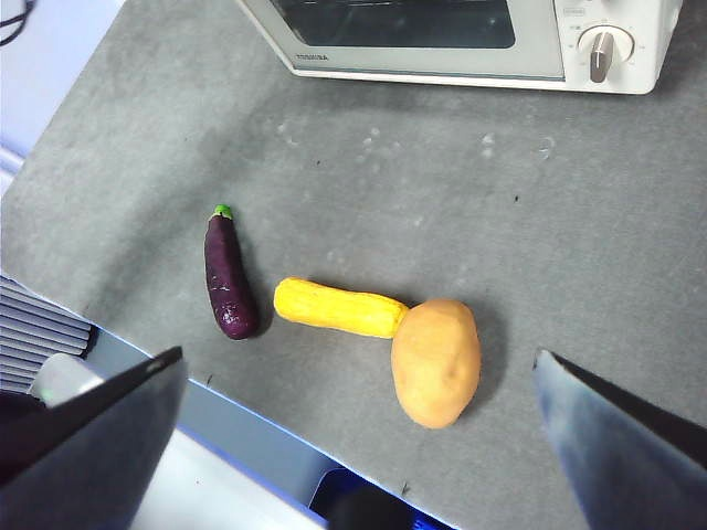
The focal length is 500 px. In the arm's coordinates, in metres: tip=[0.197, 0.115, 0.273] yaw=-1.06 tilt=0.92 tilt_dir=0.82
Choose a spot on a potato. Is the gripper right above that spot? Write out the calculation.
Potato: at (435, 356)
Going straight down, the gripper lands at: (500, 466)
Gap right in the picture ≈ -0.026 m
Gap up in the picture ≈ 0.064 m
Picture right, in the arm's axes = (cos(yaw), sin(yaw)) = (cos(-1.06), sin(-1.06)) = (0.489, -0.872)
Picture up, in the arm's axes = (-sin(yaw), cos(yaw)) = (0.872, 0.489)
Move = gap right · picture right + gap up · picture up = -0.026 · (0.489, -0.872) + 0.064 · (0.872, 0.489) = (0.043, 0.054) m
New position = tip + move = (0.197, 0.115) + (0.043, 0.054) = (0.240, 0.169) m
Distance to move = √(0.043² + 0.054²) = 0.069 m
Lined up (within 0.02 m)? 0.069 ≥ 0.02, so no
